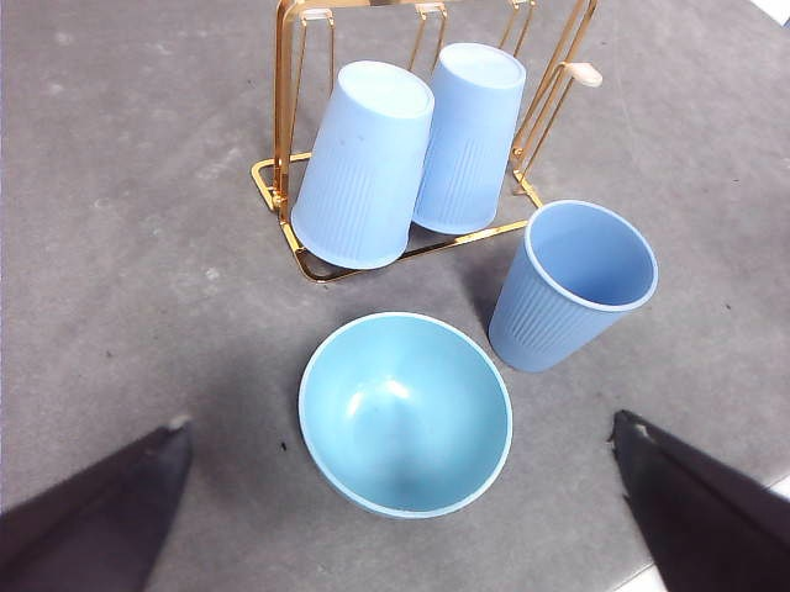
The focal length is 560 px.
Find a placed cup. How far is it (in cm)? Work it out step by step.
Pixel: (583, 270)
Edge pixels: (489, 326), (633, 227)
Apparent size = sqrt((633 - 489)^2 + (326 - 227)^2) = 175 px
True size: about 11.7 cm
Distance = focal length * true size / apparent size = 560 * 11.7 / 175 = 37.4 cm
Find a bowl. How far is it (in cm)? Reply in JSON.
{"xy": [407, 418], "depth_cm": 35.7}
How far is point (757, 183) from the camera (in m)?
0.606
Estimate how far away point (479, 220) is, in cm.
41.0
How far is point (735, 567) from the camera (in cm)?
8.3
